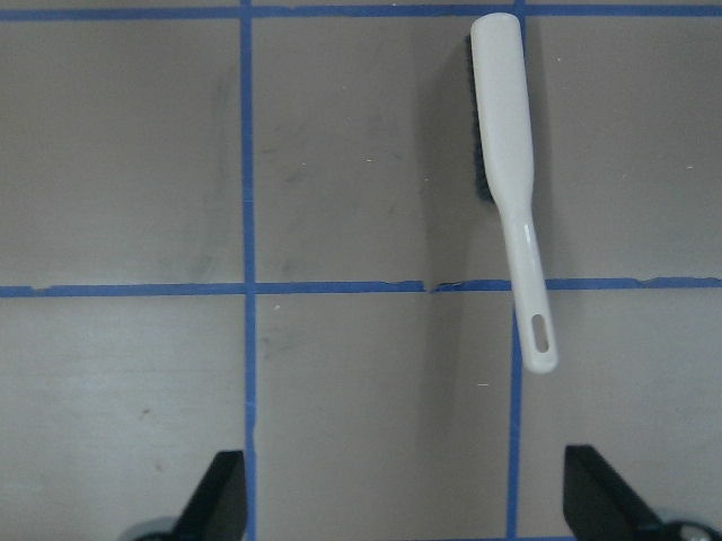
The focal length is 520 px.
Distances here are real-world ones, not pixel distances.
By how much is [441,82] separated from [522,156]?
10.5cm

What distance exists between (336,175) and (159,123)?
158mm

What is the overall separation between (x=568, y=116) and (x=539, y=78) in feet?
0.137

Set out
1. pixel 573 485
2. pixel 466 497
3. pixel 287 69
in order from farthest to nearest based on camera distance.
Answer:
pixel 466 497 → pixel 287 69 → pixel 573 485

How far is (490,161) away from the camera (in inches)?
16.00

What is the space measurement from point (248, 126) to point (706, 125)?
40.4cm

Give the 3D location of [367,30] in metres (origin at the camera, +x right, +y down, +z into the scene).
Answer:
(-0.001, -0.203, 0.448)

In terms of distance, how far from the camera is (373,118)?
0.453 m

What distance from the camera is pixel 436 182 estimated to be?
458 millimetres

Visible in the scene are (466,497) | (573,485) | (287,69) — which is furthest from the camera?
(466,497)

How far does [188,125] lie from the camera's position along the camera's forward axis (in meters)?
0.448

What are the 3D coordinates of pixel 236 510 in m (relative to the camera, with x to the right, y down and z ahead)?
(-0.034, 0.063, 0.135)

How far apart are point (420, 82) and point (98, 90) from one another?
27.6 centimetres

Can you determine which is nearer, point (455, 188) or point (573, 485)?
point (573, 485)

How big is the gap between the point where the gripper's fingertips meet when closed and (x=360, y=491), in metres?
0.346

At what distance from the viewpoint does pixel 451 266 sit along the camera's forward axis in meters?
0.463

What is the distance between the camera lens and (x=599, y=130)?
0.458 m

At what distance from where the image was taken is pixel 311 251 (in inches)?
18.05

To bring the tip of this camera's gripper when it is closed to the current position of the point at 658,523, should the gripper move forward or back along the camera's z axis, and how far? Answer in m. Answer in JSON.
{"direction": "back", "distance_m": 0.048}

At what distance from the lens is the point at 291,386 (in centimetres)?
46.6

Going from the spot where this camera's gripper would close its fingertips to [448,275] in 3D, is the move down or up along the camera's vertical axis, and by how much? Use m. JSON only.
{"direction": "up", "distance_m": 0.052}

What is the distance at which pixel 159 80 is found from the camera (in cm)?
44.5

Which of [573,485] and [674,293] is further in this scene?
[674,293]

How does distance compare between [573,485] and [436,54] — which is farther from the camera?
[436,54]

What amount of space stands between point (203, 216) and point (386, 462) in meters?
0.274

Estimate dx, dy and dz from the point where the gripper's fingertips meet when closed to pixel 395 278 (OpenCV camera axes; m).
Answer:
(0.014, -0.049, 0.302)

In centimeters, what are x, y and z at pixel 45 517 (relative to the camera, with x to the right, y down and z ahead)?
(-29.1, 22.7, 46.7)
